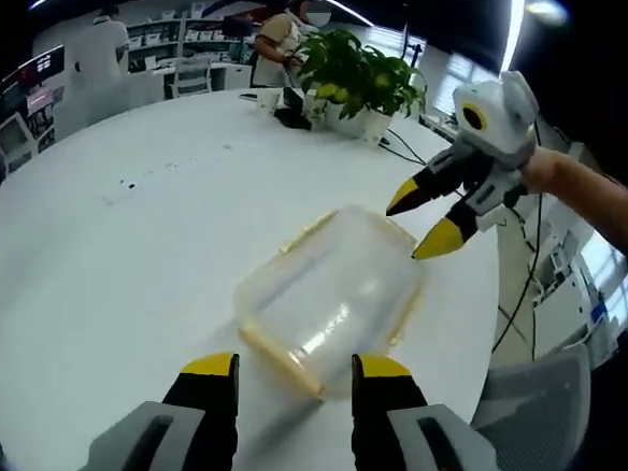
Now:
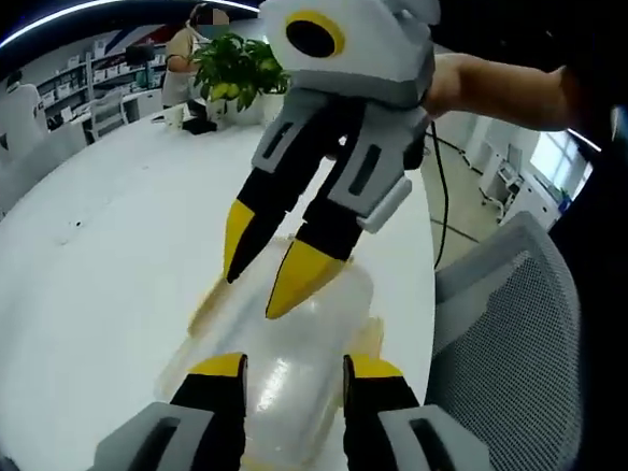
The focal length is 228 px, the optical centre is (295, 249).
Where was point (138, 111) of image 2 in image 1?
[223, 81]
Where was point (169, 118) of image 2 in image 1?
[262, 99]
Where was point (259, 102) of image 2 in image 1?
[364, 117]
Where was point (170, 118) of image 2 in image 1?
[263, 100]
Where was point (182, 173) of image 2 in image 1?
[268, 168]
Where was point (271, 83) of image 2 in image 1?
[380, 100]
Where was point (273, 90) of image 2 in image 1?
[380, 109]
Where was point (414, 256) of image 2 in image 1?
[479, 347]
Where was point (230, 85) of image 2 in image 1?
[340, 88]
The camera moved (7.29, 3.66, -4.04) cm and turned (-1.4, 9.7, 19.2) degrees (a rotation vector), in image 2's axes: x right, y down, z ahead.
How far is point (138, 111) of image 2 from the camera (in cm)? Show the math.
In image 1: (223, 81)
Lens distortion: too large to triangulate
Depth ≈ 202.0 cm
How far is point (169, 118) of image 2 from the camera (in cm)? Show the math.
In image 1: (262, 99)
Lens distortion: too large to triangulate
Depth ≈ 54.8 cm
